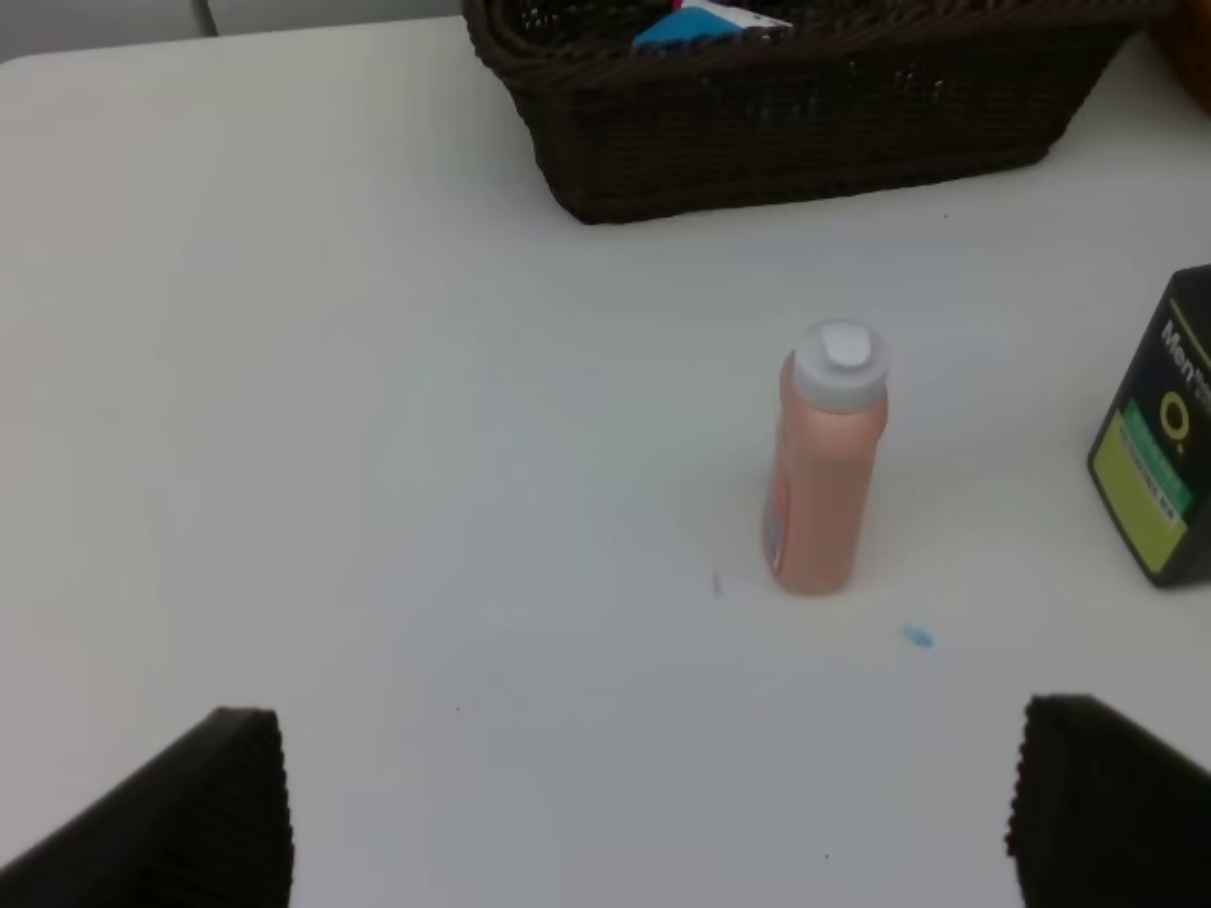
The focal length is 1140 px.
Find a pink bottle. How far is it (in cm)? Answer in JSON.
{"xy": [827, 471], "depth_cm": 36.2}
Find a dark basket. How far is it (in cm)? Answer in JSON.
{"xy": [812, 144], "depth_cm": 51.5}
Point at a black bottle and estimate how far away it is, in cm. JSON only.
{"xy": [1162, 456], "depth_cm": 39.1}
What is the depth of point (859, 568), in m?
0.430
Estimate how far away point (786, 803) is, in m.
0.378
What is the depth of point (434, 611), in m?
0.424
